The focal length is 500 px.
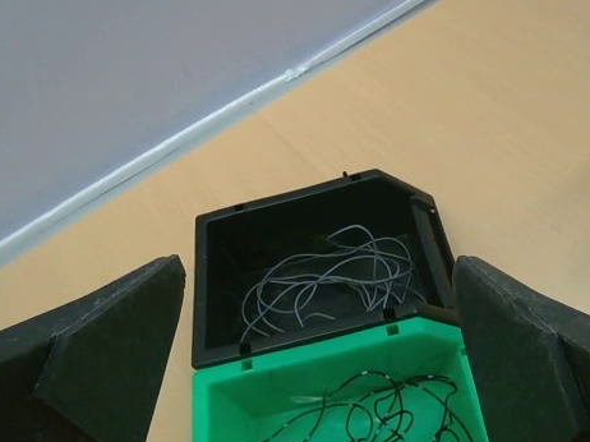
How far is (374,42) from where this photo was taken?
1.892 feet

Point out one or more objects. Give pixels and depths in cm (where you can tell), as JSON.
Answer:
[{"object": "green bin", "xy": [207, 433], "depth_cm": 28.0}, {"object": "grey wire", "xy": [319, 280]}, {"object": "black bin", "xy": [199, 280], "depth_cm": 34.1}]

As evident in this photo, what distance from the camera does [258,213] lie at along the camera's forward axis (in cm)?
37.2

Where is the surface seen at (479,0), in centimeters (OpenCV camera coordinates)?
(22.0, -26.4, 57.3)

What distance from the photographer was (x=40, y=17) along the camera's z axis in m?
0.433

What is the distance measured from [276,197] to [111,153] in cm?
26.0

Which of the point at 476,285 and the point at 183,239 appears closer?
the point at 476,285

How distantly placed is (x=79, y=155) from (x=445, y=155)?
36.9cm

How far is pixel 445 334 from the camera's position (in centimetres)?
29.1

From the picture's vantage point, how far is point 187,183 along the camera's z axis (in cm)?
52.1

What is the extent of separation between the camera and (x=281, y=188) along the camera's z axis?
18.94 inches

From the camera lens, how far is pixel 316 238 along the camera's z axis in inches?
15.75

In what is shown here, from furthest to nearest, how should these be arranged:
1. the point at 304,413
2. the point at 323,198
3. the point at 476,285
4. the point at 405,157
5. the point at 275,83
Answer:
1. the point at 275,83
2. the point at 405,157
3. the point at 323,198
4. the point at 304,413
5. the point at 476,285

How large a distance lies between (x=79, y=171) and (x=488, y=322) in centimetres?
51.2

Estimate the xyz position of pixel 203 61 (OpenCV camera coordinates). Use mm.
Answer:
(-96, -169, 535)

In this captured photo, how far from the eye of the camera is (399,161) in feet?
1.514

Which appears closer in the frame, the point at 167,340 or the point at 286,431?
the point at 167,340

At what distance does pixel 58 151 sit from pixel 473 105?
416 millimetres
